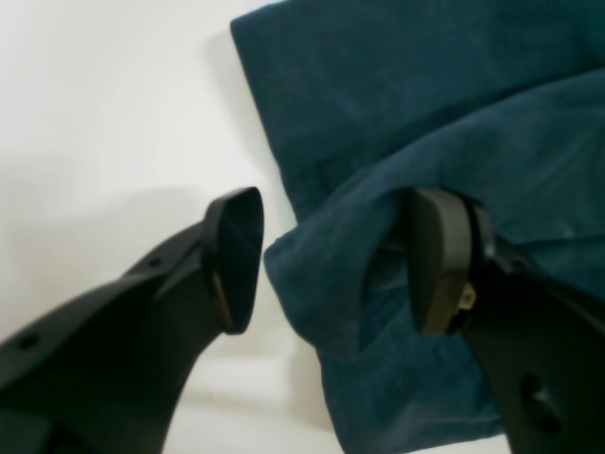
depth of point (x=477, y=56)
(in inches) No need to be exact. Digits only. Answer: 4
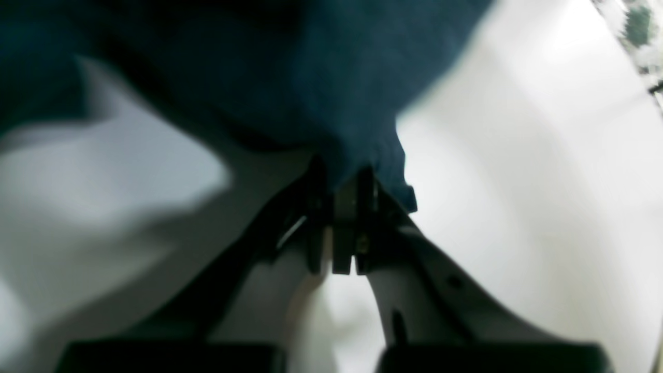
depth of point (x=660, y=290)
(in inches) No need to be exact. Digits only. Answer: 9
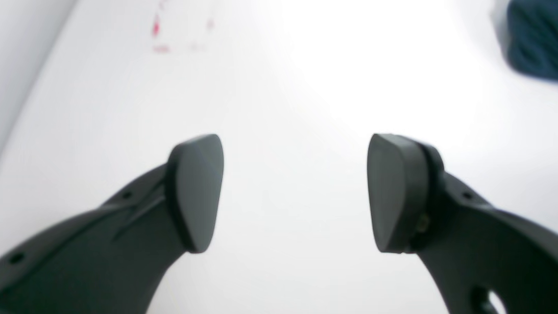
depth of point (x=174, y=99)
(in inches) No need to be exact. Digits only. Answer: 13
